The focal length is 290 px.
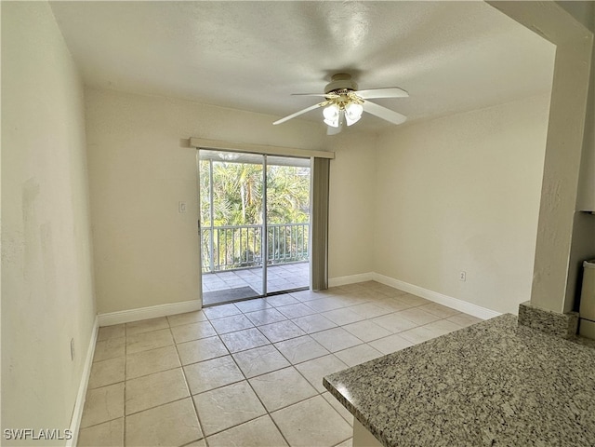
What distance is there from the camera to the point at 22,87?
1111 millimetres

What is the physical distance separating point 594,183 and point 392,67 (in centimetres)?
160

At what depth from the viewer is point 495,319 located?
1326 mm

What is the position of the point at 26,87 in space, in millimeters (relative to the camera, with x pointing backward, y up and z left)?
(-1151, 543, 1080)

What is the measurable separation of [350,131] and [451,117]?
4.39 ft

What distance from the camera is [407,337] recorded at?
9.25 ft

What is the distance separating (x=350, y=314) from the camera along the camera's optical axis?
336 cm

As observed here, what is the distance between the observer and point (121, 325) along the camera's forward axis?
298 centimetres

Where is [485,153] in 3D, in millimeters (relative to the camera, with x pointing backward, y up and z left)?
(-3168, 770, -2064)

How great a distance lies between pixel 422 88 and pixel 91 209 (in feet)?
11.0

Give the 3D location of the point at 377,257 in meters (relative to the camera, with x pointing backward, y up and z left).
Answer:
(-4.64, -0.54, -1.29)

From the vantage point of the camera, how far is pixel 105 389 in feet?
6.58

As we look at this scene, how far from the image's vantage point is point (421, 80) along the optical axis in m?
2.48

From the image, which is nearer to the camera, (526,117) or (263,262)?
(526,117)

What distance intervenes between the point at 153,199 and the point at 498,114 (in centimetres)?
376

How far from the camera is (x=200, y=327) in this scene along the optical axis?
2.99 m

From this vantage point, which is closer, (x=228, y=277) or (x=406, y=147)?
(x=406, y=147)

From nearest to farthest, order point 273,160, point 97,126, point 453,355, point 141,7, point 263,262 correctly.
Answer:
1. point 453,355
2. point 141,7
3. point 97,126
4. point 263,262
5. point 273,160

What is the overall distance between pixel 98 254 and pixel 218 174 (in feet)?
8.53

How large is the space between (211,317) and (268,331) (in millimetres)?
747

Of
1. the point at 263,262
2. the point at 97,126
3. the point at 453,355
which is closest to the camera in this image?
the point at 453,355

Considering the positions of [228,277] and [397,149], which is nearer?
[397,149]

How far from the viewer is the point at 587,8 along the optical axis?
105 centimetres
